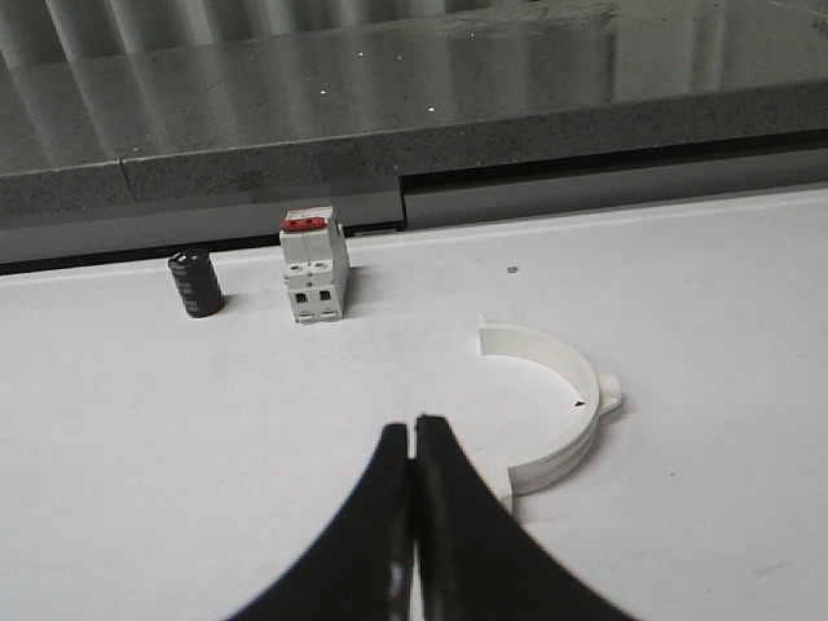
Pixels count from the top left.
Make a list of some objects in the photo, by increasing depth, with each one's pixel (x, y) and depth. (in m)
1. white curved plastic part: [532, 471], 0.307 m
2. black cylinder: [194, 276], 0.481 m

